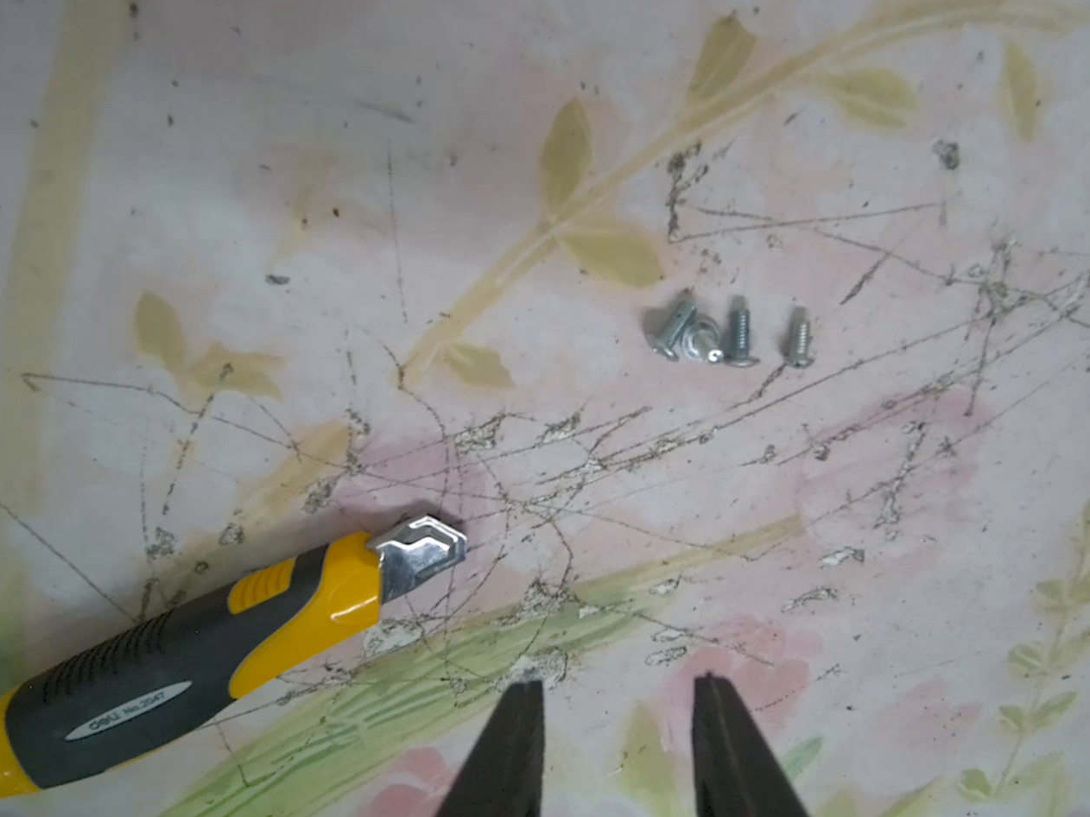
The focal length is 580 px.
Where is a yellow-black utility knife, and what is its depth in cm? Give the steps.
Pixel: (137, 691)
Edge pixels: (179, 606), (227, 705)
Size in the image = √((227 − 179)² + (705 − 606)²) = 110 px
Real size ≈ 3.2 cm
Distance = focal length × real size / size in the image = 580 × 3.2 / 110 = 16.9 cm
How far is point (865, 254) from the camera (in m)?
0.172
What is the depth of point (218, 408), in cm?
16.2
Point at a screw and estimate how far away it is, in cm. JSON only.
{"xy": [799, 360], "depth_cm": 17.7}
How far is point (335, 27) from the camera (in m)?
0.135
